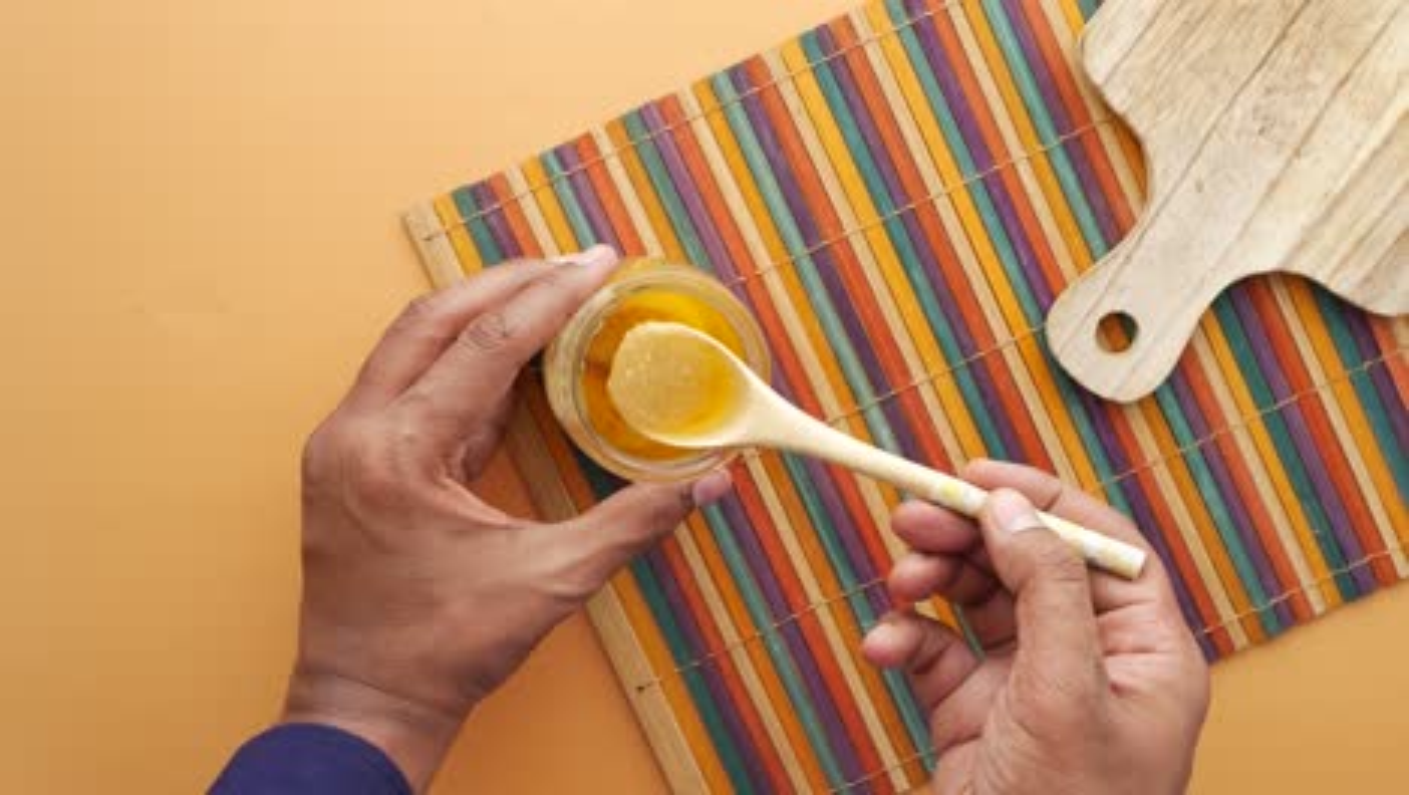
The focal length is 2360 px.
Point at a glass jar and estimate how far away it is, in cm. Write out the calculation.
Position in the image: (600, 344)
Edge pixels: (588, 456), (696, 269)
Size in pixels = √((696 - 588)² + (456 - 269)²) = 216 px
True size ≈ 6.3 cm
Depth = focal length × true size / size in pixels = 2360 × 6.3 / 216 = 68.8 cm
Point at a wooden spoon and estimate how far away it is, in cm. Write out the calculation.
Position in the image: (754, 414)
Edge pixels: (615, 359), (1139, 564)
Size in pixels = √((1139 - 615)² + (564 - 359)²) = 563 px
True size ≈ 16.0 cm
Depth = focal length × true size / size in pixels = 2360 × 16.0 / 563 = 67.1 cm
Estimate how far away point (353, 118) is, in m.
0.730
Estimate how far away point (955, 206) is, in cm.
72.3
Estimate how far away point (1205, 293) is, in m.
0.715
